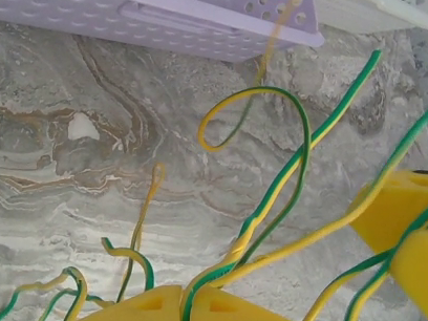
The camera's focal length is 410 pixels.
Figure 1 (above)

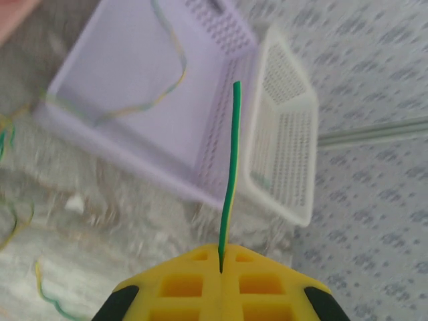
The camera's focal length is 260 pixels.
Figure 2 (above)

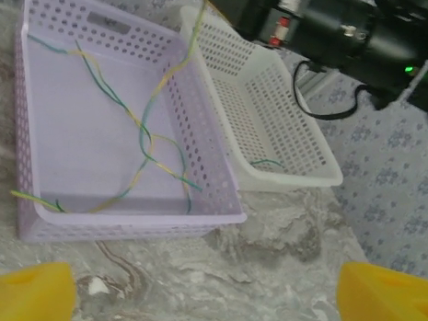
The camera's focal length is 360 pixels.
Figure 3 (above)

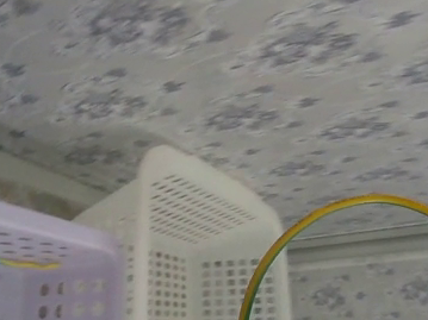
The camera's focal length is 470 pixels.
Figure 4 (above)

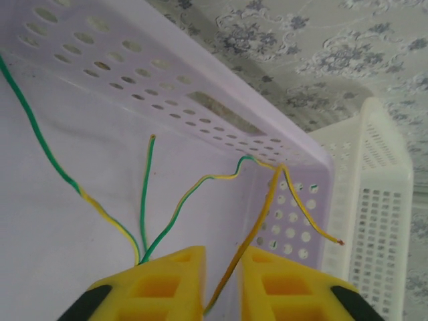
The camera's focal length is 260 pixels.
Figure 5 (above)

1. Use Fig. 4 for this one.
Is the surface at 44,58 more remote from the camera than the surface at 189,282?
no
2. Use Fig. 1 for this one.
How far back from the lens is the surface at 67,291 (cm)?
23.2 centimeters
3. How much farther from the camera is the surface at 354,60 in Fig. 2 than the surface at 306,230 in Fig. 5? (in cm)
34.3 centimeters
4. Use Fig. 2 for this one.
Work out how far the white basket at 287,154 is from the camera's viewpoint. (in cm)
63.9 centimeters
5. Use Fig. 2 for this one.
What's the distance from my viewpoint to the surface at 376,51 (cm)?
53.9 centimeters
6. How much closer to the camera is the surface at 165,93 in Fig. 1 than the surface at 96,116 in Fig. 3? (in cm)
18.4 centimeters
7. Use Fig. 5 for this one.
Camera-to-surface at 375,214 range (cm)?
40.5 centimeters
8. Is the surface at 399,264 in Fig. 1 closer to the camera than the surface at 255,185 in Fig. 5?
yes
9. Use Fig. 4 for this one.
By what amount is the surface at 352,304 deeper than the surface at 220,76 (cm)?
39.8 centimeters
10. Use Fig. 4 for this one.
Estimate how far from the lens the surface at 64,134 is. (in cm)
33.5 centimeters
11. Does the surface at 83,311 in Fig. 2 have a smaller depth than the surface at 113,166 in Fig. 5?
no
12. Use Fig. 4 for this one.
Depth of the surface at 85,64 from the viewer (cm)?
25.5 centimeters
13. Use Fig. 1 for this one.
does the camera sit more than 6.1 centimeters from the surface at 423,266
yes
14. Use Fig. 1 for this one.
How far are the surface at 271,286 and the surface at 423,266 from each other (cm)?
25.6 centimeters
